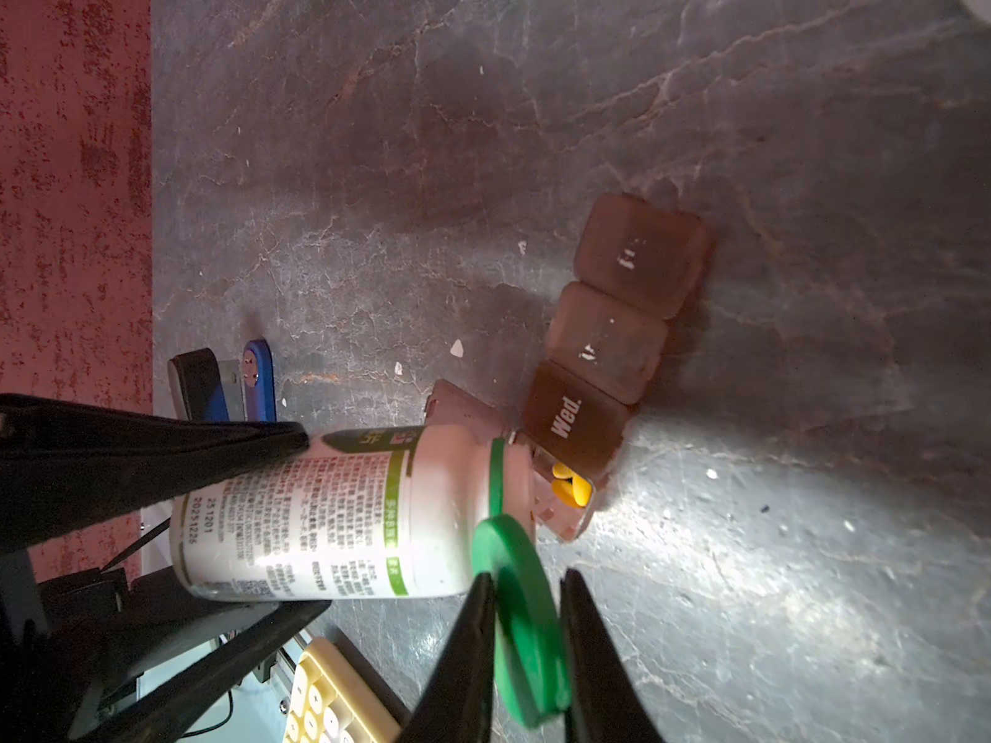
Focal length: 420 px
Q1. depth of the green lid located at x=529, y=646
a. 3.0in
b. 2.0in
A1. a. 3.0in

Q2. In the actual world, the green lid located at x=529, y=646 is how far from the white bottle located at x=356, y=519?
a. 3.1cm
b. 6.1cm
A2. b. 6.1cm

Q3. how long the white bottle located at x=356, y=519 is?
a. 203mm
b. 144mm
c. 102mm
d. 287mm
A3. c. 102mm

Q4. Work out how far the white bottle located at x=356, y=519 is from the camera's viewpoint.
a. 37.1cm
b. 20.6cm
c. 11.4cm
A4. c. 11.4cm

